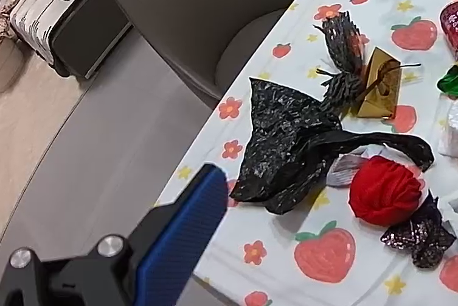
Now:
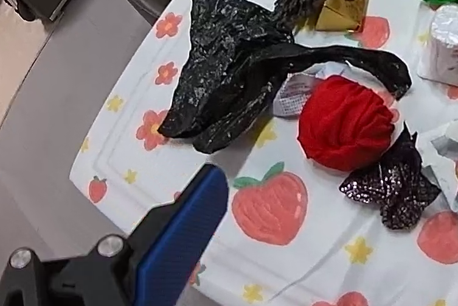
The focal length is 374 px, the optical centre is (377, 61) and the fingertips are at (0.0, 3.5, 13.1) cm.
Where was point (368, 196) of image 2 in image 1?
[402, 244]
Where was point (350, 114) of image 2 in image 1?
[388, 185]
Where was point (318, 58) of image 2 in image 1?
[362, 141]
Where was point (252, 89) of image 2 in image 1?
[310, 165]
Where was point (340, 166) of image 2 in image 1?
[381, 223]
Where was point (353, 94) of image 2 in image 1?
[390, 170]
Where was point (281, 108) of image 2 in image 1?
[333, 179]
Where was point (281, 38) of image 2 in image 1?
[331, 125]
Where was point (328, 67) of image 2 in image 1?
[370, 149]
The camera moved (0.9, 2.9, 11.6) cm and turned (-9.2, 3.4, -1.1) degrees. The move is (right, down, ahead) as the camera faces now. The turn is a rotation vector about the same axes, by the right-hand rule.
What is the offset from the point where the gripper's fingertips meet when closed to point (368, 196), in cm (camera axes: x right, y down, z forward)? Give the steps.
Match in image 1: (402, 244)
Lens distortion: too large to triangulate
Depth ≈ 30.6 cm
Right of the camera ≈ -0.8 cm
Down from the camera ≈ 11.6 cm
From the fingertips = (right, down, depth) - fingertips = (-0.8, 11.6, 30.6) - (0.0, 3.5, 13.1) = (-0.8, 8.1, 17.5) cm
Is that point where the fingertips would close? no
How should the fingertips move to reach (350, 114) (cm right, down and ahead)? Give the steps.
Match in image 1: (388, 185)
Lens distortion: too large to triangulate
Depth ≈ 30.2 cm
Right of the camera = (x - centre x) × depth / focal length = (350 - 377) × 30.2 / 374 = -2.2 cm
Down from the camera = (y - centre y) × depth / focal length = (114 - 61) × 30.2 / 374 = 4.3 cm
From the fingertips = (right, down, depth) - fingertips = (-2.2, 4.3, 30.2) - (0.0, 3.5, 13.1) = (-2.2, 0.8, 17.1) cm
Is that point where the fingertips would close? no
